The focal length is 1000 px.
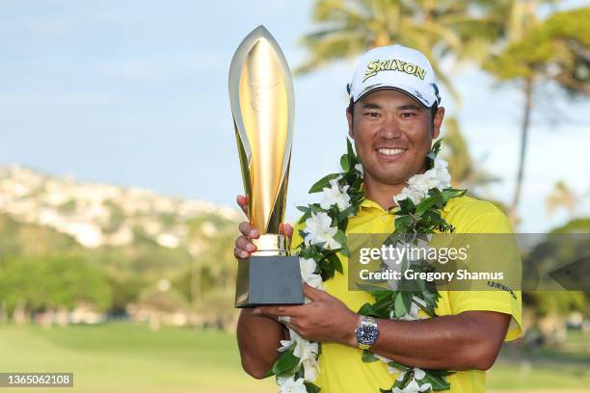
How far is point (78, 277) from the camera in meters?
76.9

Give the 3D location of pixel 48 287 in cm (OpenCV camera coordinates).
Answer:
(-1931, 714, 7875)

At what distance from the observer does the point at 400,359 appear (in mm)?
2740

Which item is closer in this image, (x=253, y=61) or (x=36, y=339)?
(x=253, y=61)

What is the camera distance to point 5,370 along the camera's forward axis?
35531 mm

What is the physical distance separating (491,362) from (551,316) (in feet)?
163

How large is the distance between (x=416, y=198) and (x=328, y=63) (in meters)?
31.7

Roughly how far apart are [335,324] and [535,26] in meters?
29.7

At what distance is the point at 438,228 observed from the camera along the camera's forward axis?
3086 mm

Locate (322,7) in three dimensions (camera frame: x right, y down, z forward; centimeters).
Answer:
(93, -643, 3409)

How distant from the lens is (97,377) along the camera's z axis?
105 ft

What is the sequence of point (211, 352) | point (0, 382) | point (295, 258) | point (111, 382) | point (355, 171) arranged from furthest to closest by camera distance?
point (211, 352) > point (111, 382) > point (0, 382) > point (355, 171) > point (295, 258)

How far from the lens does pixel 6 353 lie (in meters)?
43.0

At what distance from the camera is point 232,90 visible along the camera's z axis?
2887 mm

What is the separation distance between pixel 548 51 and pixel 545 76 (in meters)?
1.30

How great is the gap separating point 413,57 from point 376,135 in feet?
0.87

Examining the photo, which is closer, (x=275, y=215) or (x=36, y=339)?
(x=275, y=215)

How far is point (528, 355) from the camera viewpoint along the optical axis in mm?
43688

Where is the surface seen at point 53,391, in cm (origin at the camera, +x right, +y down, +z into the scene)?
(-642, 519, 2669)

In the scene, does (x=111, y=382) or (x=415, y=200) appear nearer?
(x=415, y=200)

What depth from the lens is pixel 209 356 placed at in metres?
45.4

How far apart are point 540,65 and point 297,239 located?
1098 inches

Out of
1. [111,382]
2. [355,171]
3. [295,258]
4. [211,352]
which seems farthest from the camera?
[211,352]
